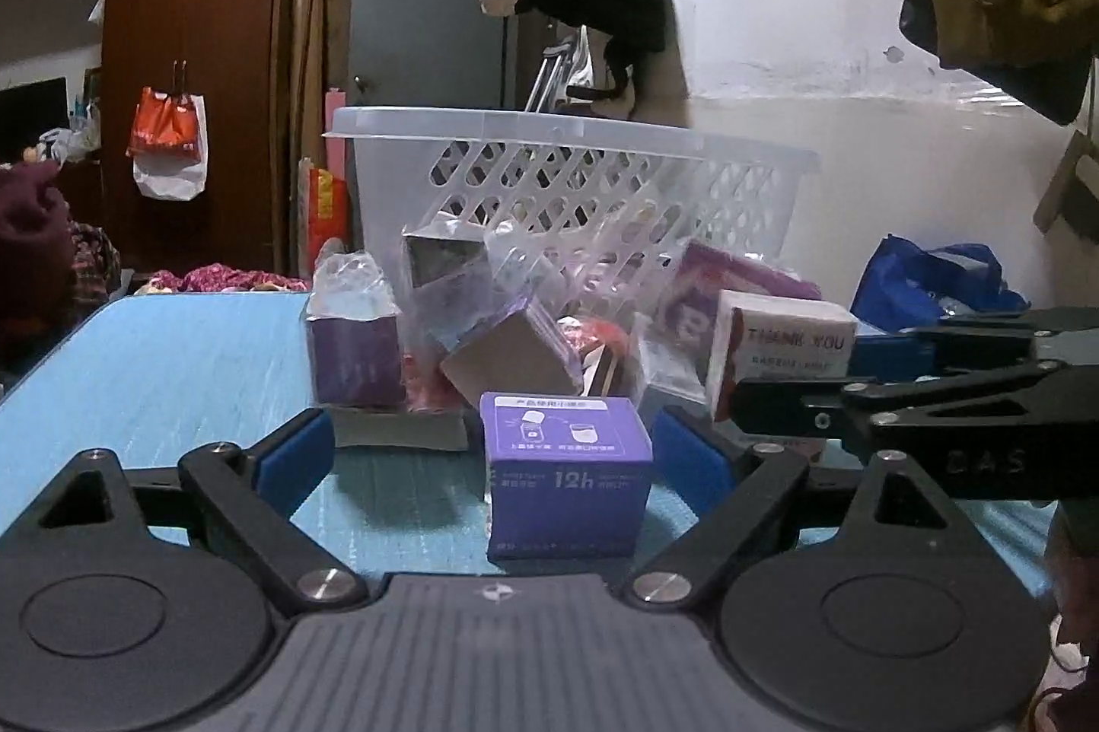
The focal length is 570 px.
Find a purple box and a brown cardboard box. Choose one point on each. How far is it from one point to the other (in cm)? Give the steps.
Purple box: pixel (564, 482), depth ≈ 15.0 cm
Brown cardboard box: pixel (511, 364), depth ≈ 20.2 cm
Gap across the image ≈ 2.9 cm
Depth gap = 20.2 - 15.0 = 5.2 cm
Distance = √(gap across the image² + depth gap²) = √(2.9² + 5.2²) = 6.0 cm
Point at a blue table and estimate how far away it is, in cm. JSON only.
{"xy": [135, 364], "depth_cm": 25.8}
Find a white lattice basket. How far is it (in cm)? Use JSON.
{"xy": [568, 159], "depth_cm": 26.0}
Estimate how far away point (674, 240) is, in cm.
29.3
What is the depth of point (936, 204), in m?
0.633
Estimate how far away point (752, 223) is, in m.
0.301
